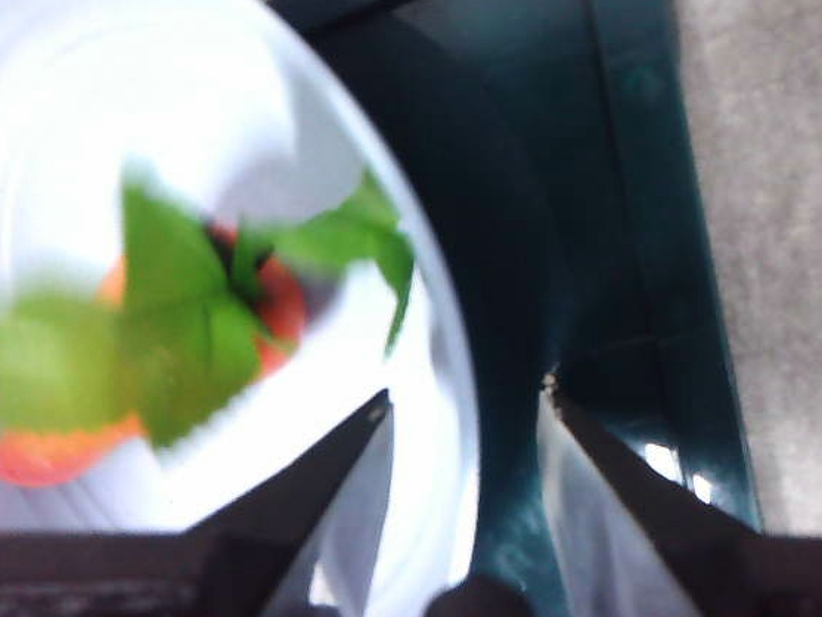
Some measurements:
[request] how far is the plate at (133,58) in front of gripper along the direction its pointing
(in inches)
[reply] 2.4
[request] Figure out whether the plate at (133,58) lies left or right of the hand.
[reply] left
